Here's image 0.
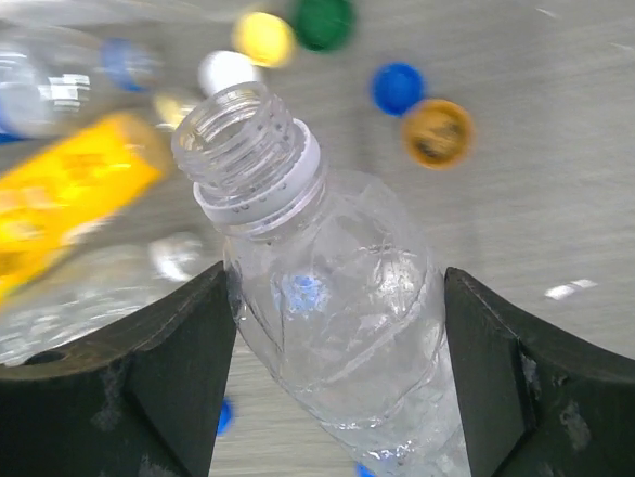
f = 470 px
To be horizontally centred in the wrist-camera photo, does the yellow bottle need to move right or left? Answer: right
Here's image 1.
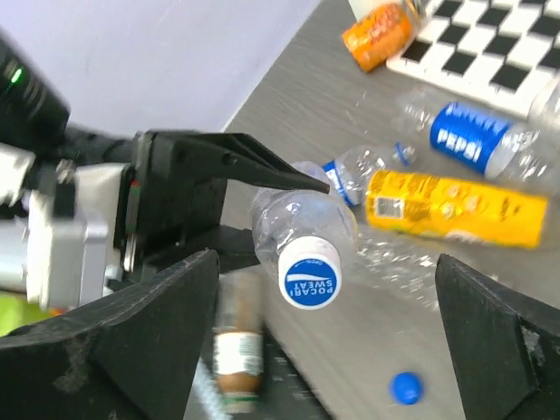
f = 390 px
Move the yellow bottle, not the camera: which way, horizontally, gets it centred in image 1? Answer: left
